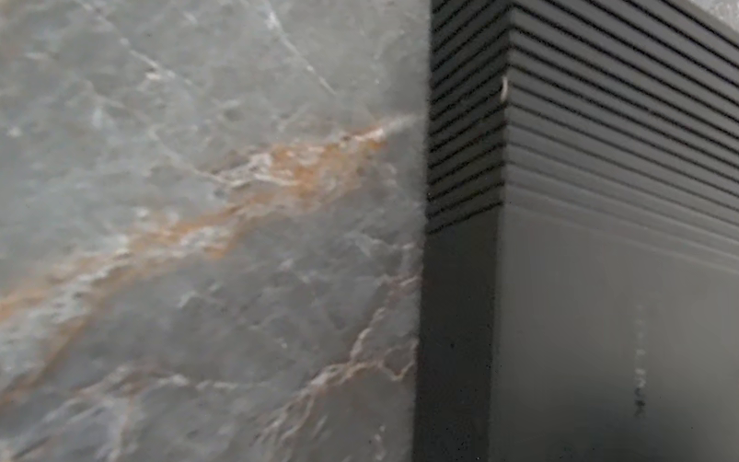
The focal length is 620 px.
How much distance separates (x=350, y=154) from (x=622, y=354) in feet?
0.188

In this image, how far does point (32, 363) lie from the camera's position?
0.298 ft

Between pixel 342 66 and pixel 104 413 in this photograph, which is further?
pixel 342 66

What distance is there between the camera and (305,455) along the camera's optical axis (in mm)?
101

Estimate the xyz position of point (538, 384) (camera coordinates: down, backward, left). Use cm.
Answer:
(2.1, -8.7, -2.5)

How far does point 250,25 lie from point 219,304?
4.4 cm

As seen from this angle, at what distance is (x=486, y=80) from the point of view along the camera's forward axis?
0.099m

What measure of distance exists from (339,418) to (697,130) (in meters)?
0.082

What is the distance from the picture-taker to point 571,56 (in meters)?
0.101

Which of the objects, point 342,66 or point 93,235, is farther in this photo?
point 342,66

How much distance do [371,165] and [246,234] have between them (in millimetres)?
26

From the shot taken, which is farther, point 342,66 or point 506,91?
point 342,66

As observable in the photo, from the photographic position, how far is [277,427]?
101 mm

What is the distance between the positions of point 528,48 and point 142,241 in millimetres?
63

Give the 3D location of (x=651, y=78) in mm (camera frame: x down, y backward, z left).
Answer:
(-25, -108, -50)

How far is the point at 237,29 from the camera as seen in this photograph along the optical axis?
4.43 inches

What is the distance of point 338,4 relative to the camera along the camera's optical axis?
4.78 inches

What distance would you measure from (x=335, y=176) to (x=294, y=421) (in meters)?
0.040

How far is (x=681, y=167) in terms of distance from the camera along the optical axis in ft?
0.351

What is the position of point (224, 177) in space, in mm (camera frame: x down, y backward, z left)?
(-7, -106, 21)

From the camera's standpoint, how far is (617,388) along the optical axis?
91mm
